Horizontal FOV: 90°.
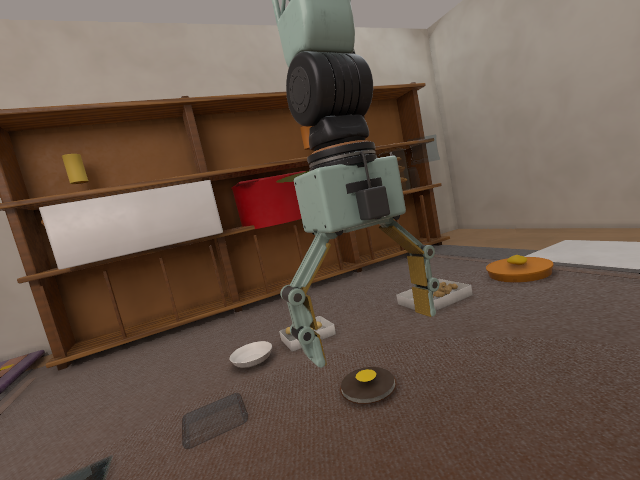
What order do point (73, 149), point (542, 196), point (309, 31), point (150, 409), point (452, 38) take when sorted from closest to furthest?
point (309, 31)
point (150, 409)
point (73, 149)
point (542, 196)
point (452, 38)

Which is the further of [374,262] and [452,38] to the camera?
[452,38]

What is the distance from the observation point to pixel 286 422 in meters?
0.98

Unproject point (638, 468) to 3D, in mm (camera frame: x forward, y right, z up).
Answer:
(627, 624, -448)

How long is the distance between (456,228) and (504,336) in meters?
2.69

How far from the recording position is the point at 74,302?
79.89 inches

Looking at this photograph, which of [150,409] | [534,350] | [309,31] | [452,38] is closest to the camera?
[309,31]

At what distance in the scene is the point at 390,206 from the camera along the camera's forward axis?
1.337ft

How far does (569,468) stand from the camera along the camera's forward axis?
65.5 centimetres

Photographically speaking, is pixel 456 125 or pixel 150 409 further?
pixel 456 125

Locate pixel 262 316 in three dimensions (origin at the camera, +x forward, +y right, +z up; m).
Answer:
(2.013, -0.362, -0.482)

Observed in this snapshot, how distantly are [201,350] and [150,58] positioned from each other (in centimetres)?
216.7

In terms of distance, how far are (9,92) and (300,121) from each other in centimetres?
272.4

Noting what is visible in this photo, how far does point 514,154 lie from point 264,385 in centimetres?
293.1

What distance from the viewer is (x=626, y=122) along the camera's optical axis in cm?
217.4

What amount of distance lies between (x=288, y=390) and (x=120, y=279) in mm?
1587

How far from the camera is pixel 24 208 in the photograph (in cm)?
180.0

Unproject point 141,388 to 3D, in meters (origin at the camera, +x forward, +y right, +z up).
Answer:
(1.395, -0.779, -0.648)

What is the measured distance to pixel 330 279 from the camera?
2.57 meters

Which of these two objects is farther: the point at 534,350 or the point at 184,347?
the point at 184,347

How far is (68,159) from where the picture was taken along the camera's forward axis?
72.69 inches

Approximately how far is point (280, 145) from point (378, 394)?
6.703ft

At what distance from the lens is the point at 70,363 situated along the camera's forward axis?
1.88 m
